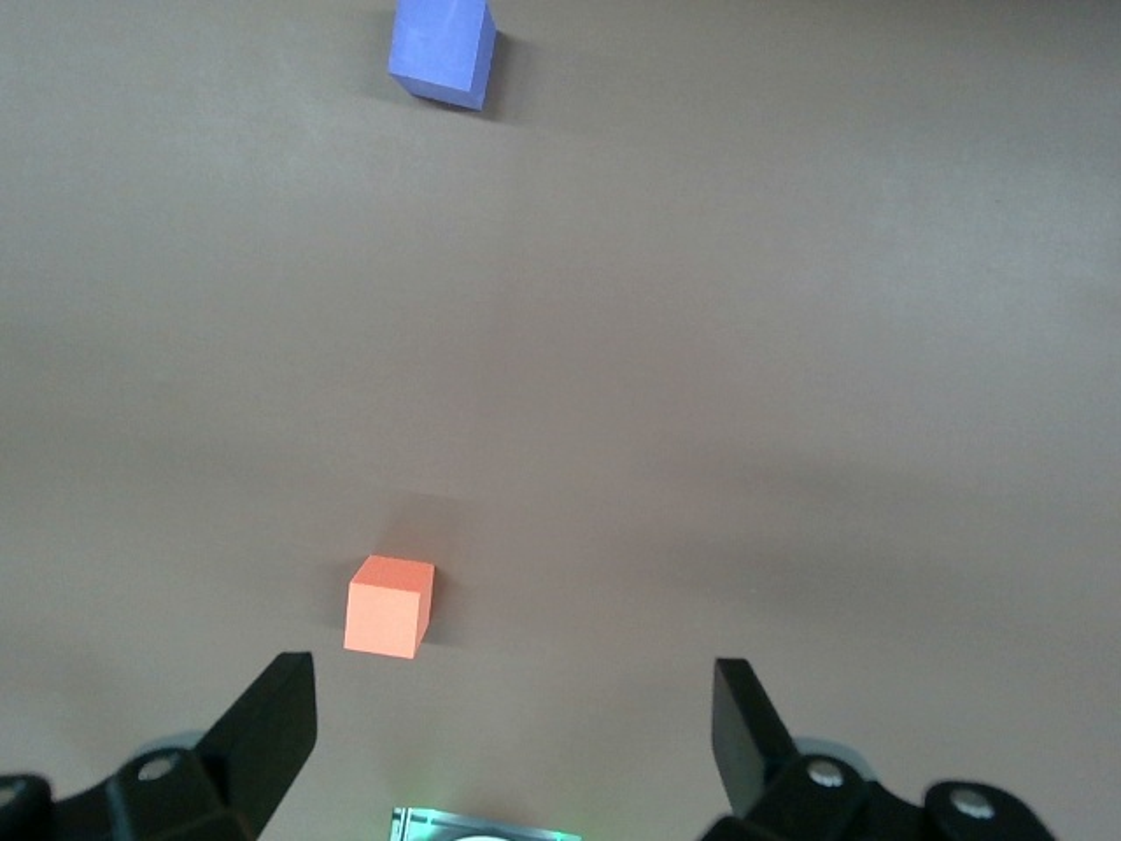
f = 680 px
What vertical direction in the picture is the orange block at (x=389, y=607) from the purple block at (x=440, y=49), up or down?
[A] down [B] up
[A]
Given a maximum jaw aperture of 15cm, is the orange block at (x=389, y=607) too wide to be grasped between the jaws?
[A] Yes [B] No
[B]
